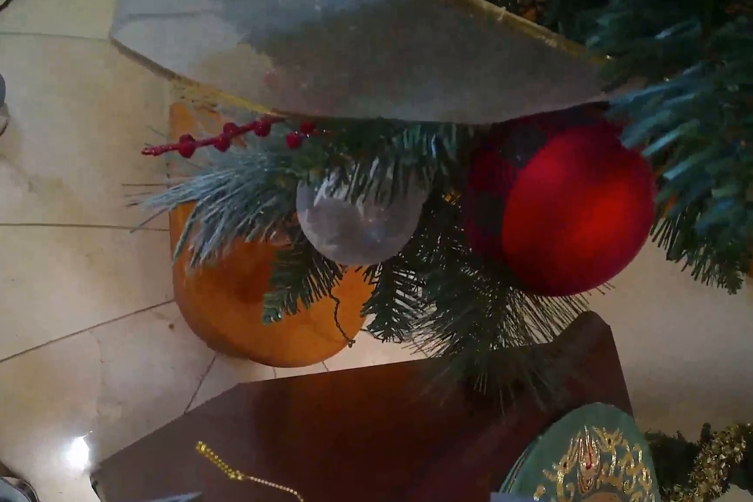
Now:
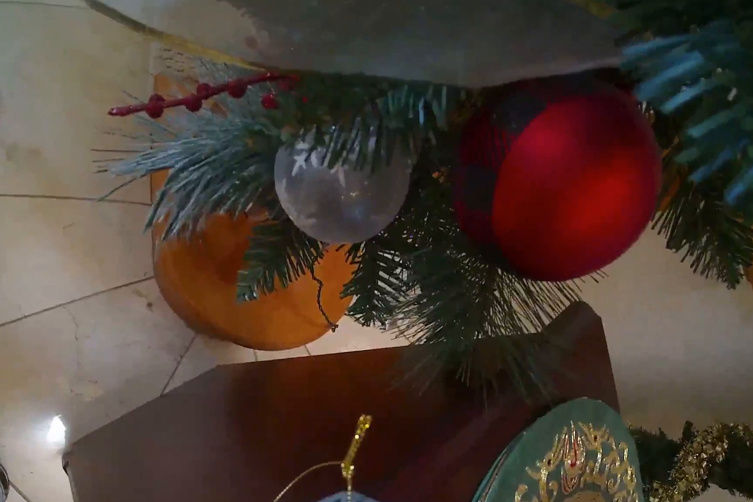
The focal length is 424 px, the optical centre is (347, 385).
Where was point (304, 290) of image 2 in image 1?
[323, 309]
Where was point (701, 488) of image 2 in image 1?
[721, 489]
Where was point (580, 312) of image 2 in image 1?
[589, 322]
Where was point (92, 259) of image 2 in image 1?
[115, 284]
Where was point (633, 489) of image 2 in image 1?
[649, 489]
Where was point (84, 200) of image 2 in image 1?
[106, 228]
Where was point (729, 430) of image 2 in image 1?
[747, 430]
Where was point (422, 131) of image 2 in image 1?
[435, 164]
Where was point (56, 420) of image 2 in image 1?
[84, 440]
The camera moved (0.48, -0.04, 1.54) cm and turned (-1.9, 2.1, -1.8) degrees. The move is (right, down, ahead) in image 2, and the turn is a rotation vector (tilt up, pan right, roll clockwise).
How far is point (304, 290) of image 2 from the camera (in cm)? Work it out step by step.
Same point in image 1: (323, 309)
Lens distortion: small
Corrected for the turn = (323, 309) rotated by (1.9, -2.1, 1.8) degrees = (310, 293)
Disparity in x = 310 - 304 = 6 px, too small to triangulate
Estimated depth ~ 67.3 cm
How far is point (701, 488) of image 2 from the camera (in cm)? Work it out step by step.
Same point in image 1: (721, 489)
Lens distortion: too large to triangulate
Estimated depth ~ 70.9 cm
